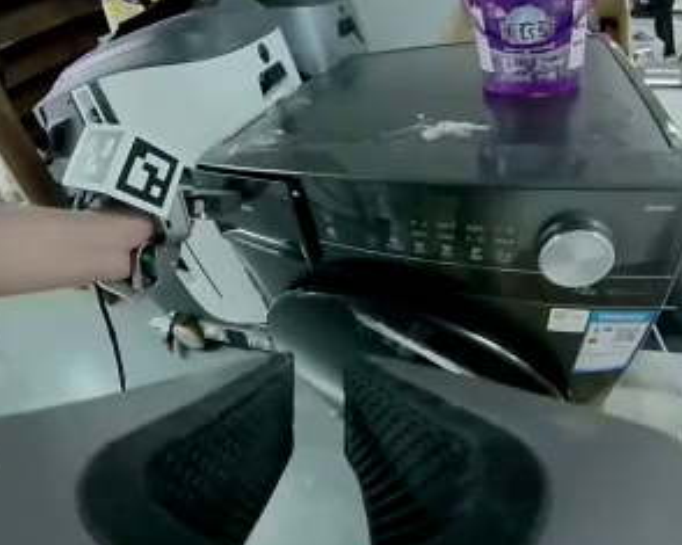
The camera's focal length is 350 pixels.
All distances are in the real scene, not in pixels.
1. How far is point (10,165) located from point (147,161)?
Measured in 3D, the distance from point (10,165) to point (147,161) is 155.5 cm.
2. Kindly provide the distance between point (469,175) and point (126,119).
The direct distance between point (469,175) and point (126,119) works out to 74.7 cm.
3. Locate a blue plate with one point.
This image doesn't seem to have a blue plate in it.
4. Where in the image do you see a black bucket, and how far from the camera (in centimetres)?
No black bucket in view, so I can't say.
